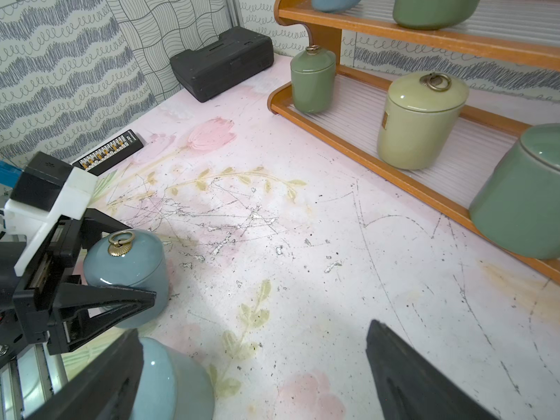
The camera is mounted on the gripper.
Q: To get my fingers lined up with the pale blue glossy ceramic canister at pixel (x=124, y=260), which way and how far do I move sideways?
A: 129 mm to the left
Q: Which way is the green canister at pixel (x=530, y=210) from the gripper, left or right?
A: Right
Q: fingertips to the pale blue glossy ceramic canister at pixel (x=124, y=260), forward component along the gripper's pointing direction only?
A: 122 mm
Q: What forward advance puts the fingertips level with the green canister at pixel (x=530, y=210)?
A: 114 mm
